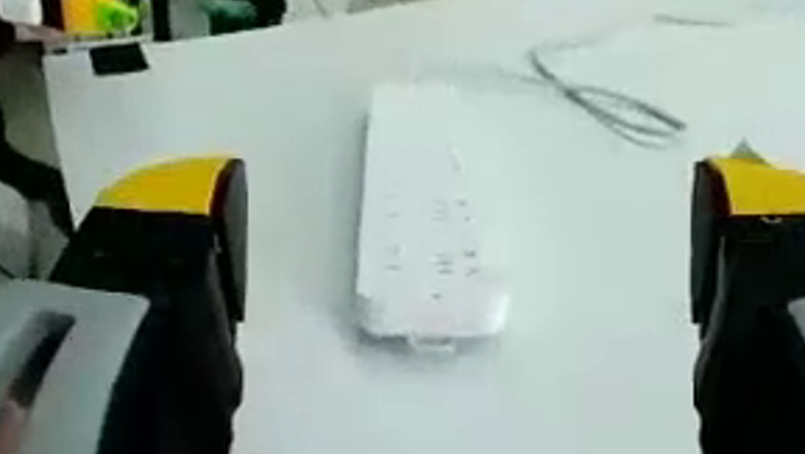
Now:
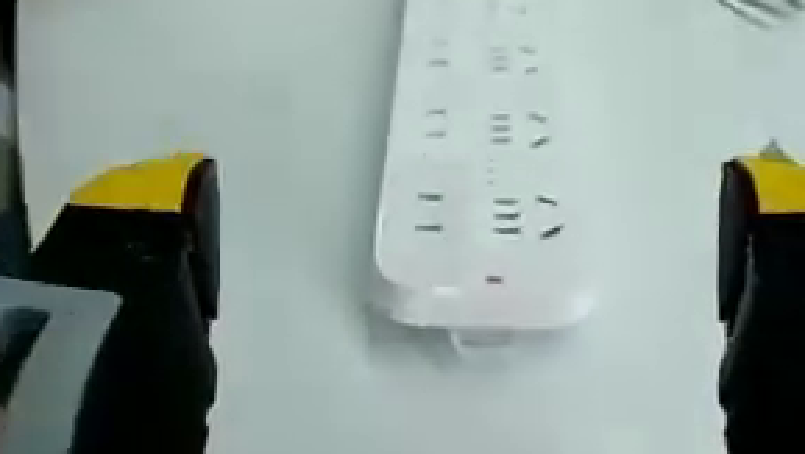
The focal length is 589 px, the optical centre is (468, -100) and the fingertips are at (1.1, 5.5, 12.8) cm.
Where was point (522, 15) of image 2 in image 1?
[454, 142]
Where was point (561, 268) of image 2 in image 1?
[482, 292]
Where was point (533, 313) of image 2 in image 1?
[465, 321]
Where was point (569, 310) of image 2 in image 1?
[489, 322]
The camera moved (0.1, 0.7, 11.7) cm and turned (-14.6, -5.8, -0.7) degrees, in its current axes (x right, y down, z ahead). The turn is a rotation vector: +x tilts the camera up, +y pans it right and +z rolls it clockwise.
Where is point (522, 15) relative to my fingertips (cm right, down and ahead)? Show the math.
Same point in image 1: (454, 142)
Lens distortion: too large to triangulate
Depth ≈ 28.1 cm
Right of the camera = (x − centre x) × depth ÷ focal length = (522 − 468) × 28.1 ÷ 589 = 2.6 cm
Down from the camera = (y − centre y) × depth ÷ focal length = (15 − (-100)) × 28.1 ÷ 589 = 5.5 cm
Offset = (right, down, depth) − fingertips = (2.6, 5.5, 28.1) − (1.1, 5.5, 12.8) = (1.5, 0.0, 15.3) cm
Between the fingers? no
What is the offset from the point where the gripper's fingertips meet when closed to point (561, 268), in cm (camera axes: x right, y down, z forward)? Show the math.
Same point in image 1: (482, 292)
Lens distortion: too large to triangulate
Depth ≈ 15.3 cm
Right of the camera ≈ 2.8 cm
Down from the camera ≈ 11.3 cm
Offset = (right, down, depth) − fingertips = (2.8, 11.3, 15.3) − (1.1, 5.5, 12.8) = (1.7, 5.8, 2.5) cm
Between the fingers? no
